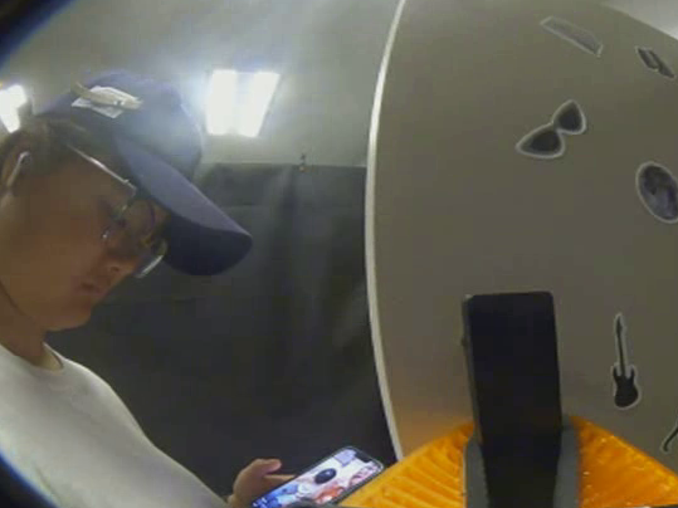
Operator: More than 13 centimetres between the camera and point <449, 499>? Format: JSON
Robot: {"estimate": false}
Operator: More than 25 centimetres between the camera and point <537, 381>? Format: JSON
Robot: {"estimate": false}
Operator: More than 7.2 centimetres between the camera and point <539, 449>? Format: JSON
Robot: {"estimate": true}
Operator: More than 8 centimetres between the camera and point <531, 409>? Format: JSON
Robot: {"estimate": true}
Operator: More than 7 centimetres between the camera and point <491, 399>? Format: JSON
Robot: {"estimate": true}
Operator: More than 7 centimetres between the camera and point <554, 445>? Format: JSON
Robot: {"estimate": true}
